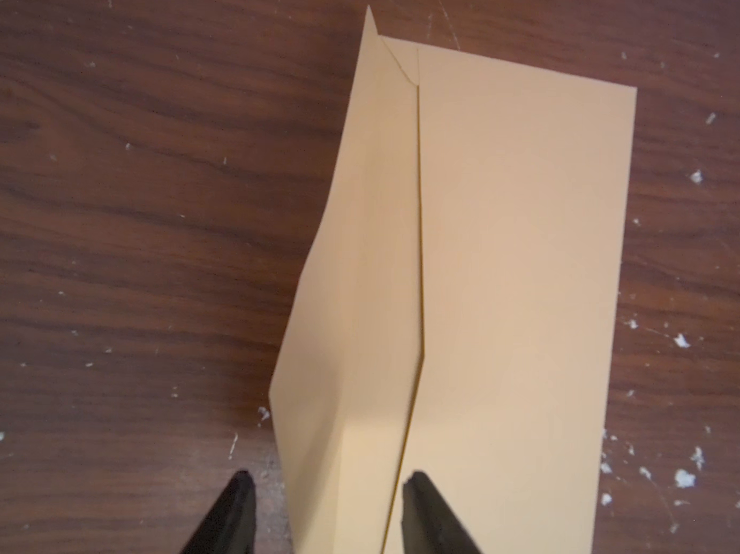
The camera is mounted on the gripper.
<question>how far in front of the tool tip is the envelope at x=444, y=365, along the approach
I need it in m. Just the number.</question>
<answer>0.044</answer>
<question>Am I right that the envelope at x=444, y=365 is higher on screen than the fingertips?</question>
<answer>yes</answer>
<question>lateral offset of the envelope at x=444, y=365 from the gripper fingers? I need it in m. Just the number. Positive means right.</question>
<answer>0.046</answer>
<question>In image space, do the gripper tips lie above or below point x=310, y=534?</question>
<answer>above</answer>
